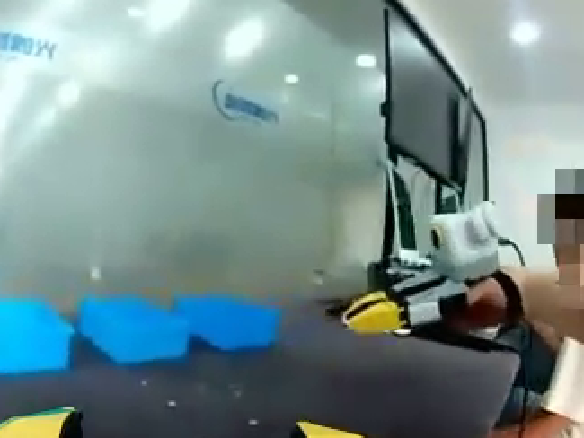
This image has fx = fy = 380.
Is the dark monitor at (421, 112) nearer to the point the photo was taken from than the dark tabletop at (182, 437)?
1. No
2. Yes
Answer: 1
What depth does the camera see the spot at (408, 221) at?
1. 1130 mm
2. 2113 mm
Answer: 1
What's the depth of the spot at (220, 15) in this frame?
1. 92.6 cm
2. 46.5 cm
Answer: 1
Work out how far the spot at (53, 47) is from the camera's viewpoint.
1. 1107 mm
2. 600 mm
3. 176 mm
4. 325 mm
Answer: 2
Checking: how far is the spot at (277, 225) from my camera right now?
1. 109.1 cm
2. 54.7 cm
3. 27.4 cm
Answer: 1
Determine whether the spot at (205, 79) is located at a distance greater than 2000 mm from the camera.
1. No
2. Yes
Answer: 1
